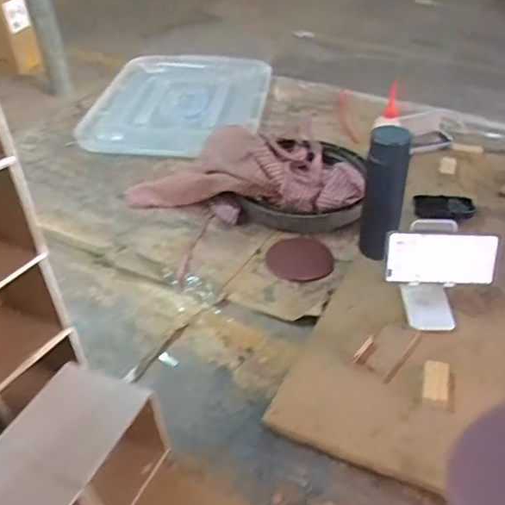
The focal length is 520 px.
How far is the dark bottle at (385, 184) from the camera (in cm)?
83.3
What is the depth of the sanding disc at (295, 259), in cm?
88.6
